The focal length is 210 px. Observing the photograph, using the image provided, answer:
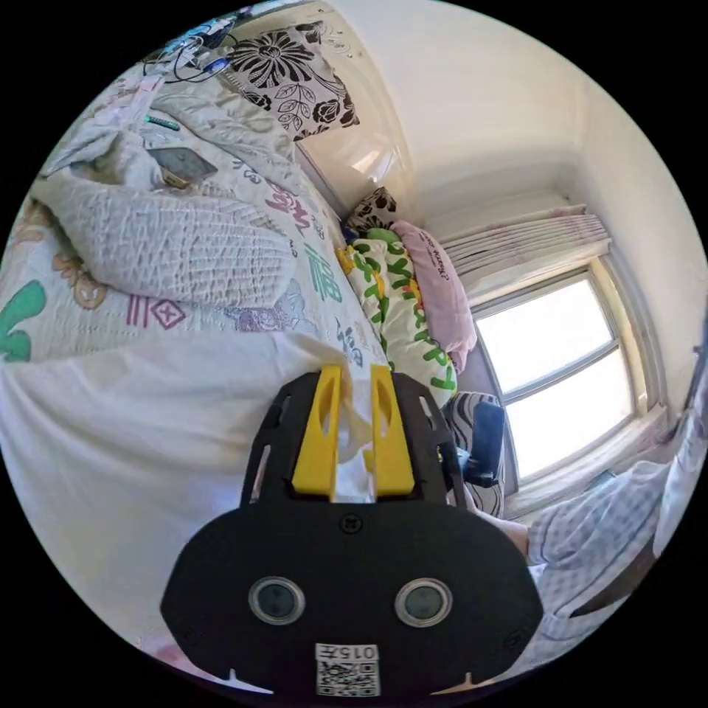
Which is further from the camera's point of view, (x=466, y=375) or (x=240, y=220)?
(x=466, y=375)

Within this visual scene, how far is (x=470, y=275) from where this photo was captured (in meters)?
1.269

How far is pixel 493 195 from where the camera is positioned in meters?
1.149

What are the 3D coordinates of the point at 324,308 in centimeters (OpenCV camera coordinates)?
(-6.8, -10.7, 41.7)

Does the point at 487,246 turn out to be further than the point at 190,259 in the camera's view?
Yes

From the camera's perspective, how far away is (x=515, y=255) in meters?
1.139

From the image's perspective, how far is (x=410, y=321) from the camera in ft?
2.709

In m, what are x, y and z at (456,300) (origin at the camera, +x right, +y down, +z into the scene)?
(0.484, -0.293, 0.919)

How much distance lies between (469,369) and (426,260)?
28.88 inches

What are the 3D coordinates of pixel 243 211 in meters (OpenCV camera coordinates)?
(-0.127, -0.166, 0.175)

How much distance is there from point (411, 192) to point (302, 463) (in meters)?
1.703

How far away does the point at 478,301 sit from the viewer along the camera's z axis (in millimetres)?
1374

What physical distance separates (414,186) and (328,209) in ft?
2.651

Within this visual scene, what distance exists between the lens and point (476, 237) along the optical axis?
1227 millimetres

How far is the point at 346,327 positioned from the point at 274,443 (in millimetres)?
435

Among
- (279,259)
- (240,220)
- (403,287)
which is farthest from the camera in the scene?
(403,287)

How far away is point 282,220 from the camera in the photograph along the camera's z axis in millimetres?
362

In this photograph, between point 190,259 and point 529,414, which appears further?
point 529,414

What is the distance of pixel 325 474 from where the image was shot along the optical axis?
0.064 meters

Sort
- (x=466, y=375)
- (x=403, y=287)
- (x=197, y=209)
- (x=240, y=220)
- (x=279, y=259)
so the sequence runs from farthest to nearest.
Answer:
(x=466, y=375), (x=403, y=287), (x=279, y=259), (x=240, y=220), (x=197, y=209)

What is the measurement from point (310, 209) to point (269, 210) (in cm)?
29.0

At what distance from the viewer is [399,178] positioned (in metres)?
1.021

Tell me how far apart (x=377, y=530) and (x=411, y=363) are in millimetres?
805
